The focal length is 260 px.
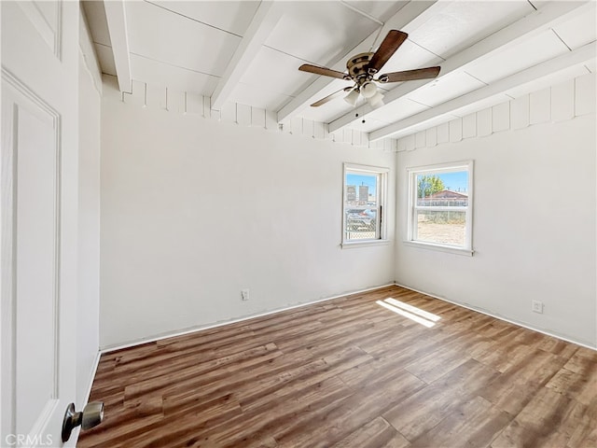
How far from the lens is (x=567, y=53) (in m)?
2.22

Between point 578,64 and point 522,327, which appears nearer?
point 578,64

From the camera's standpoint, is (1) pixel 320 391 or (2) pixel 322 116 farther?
(2) pixel 322 116

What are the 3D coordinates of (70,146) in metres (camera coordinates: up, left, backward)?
(0.20, 0.58, -0.66)

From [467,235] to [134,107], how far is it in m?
4.34

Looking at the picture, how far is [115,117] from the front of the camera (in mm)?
2492

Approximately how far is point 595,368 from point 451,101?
297 centimetres

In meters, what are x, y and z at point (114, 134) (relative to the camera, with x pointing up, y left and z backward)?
(0.86, 1.77, -2.48)

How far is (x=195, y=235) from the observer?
9.56 ft

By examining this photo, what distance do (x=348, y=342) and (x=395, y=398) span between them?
816mm

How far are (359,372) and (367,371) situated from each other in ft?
0.27

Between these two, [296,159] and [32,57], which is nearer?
[32,57]

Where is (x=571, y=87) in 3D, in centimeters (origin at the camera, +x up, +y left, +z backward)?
(141, -282, -267)

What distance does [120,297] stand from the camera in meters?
2.56

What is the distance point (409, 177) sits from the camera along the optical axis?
4410 mm

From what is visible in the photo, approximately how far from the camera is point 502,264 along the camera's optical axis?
327 cm

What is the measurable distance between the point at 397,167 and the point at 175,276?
390 cm

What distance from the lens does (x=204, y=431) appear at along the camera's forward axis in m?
1.65

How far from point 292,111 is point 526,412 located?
3.35 meters

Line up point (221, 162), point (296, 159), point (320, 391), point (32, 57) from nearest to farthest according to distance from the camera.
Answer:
point (32, 57), point (320, 391), point (221, 162), point (296, 159)

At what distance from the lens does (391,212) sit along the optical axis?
4617mm

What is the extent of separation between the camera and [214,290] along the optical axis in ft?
9.96

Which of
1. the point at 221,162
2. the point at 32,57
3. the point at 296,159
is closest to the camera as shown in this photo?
the point at 32,57
